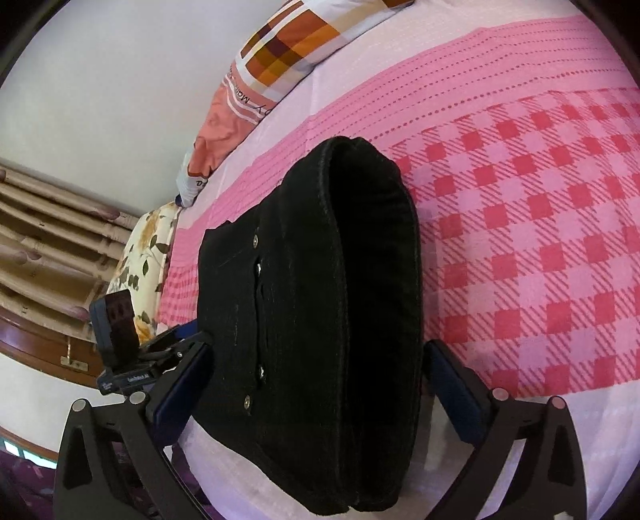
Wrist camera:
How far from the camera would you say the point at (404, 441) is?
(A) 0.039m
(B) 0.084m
(B)
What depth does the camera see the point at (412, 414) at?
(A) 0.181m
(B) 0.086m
(B)
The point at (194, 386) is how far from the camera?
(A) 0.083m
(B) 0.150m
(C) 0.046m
(A)
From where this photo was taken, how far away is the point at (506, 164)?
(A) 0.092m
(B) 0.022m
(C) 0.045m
(A)
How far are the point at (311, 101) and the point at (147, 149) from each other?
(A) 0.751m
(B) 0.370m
(A)
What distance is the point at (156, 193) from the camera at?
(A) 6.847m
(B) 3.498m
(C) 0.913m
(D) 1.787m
(C)
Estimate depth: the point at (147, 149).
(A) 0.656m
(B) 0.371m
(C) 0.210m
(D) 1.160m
(A)
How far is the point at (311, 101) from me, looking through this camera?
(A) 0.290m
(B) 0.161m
(A)
